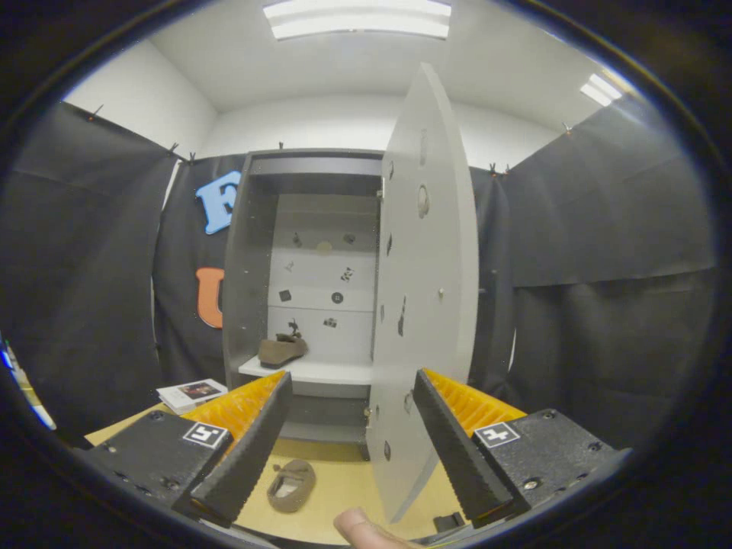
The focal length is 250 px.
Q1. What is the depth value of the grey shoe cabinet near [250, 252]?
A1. about 61.6 centimetres

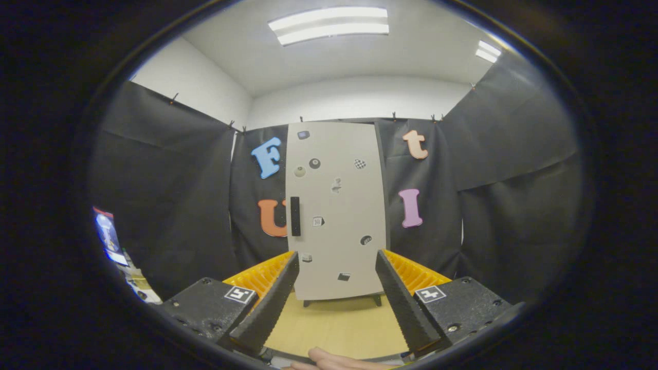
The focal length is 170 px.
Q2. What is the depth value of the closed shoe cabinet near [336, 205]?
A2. about 63.0 centimetres

